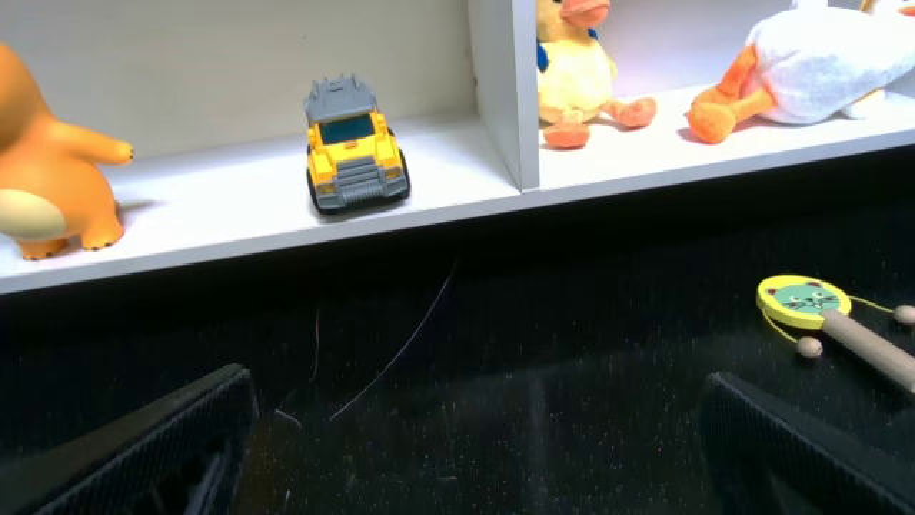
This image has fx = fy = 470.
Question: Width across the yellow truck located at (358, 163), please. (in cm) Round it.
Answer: Approximately 5 cm.

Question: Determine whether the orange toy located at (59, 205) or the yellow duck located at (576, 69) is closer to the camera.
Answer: Pretty sure it's the orange toy.

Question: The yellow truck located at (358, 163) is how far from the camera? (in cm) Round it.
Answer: It's about 28 cm away.

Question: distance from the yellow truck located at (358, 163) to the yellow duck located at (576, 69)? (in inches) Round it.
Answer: Straight line: 7 in.

